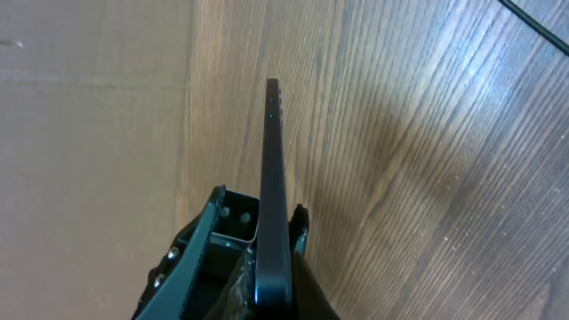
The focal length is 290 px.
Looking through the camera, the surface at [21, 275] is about 0.441 m away.
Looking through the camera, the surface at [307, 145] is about 0.374 m away.
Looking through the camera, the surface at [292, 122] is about 0.383 m away.
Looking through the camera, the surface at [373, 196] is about 0.329 m away.
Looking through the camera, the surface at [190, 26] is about 0.476 m away.
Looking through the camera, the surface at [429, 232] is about 0.297 m away.
